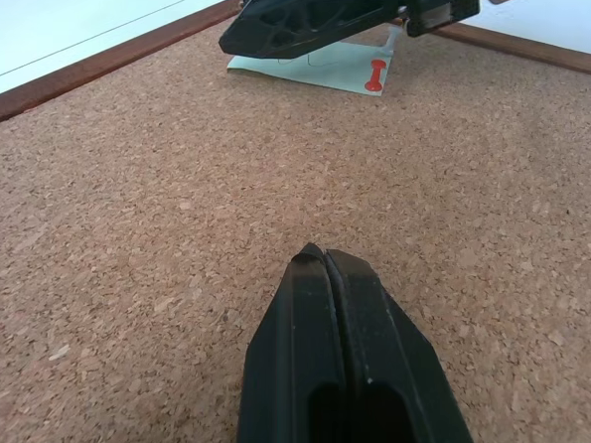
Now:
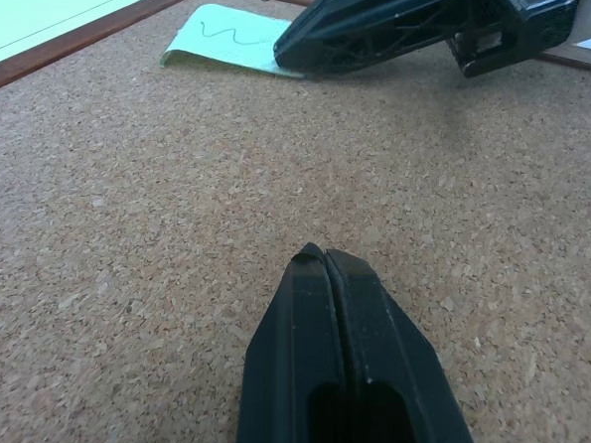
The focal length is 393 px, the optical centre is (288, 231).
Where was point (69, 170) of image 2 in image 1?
[153, 171]
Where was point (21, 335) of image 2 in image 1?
[119, 335]
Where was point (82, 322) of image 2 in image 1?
[179, 327]
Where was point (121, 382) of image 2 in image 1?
[223, 393]
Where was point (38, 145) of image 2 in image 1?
[122, 144]
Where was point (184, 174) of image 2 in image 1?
[269, 182]
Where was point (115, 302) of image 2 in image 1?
[211, 309]
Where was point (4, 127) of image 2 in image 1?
[88, 125]
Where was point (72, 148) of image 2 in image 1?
[155, 149]
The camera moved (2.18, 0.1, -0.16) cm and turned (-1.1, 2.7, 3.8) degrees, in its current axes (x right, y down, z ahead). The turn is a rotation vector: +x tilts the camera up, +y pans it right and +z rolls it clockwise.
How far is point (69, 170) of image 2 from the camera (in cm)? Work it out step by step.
In image 1: (153, 171)
Lens distortion: small
Without the rotation = (153, 171) rotated by (1.1, -2.7, -3.8) degrees = (127, 172)
Disparity in x = 127 − 69 = 58 px
Pixels from centre = 127 − 288 = -161 px
Depth = (focal length × move right − pixels from centre × move ahead) ÷ disparity = (393 × 2.18 − (-161) × (-0.16)) ÷ 58 = (856.74 − 25.76) ÷ 58 = 830.98 ÷ 58 = 14.3 cm
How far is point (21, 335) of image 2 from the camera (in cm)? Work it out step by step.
In image 1: (119, 335)
Lens distortion: small
Without the rotation = (119, 335) rotated by (1.1, -2.7, -3.8) degrees = (105, 341)
Disparity in x = 105 − 21 = 84 px
Pixels from centre = 105 − 288 = -183 px
Depth = (focal length × move right − pixels from centre × move ahead) ÷ disparity = (393 × 2.18 − (-183) × (-0.16)) ÷ 84 = (856.74 − 29.28) ÷ 84 = 827.46 ÷ 84 = 9.9 cm
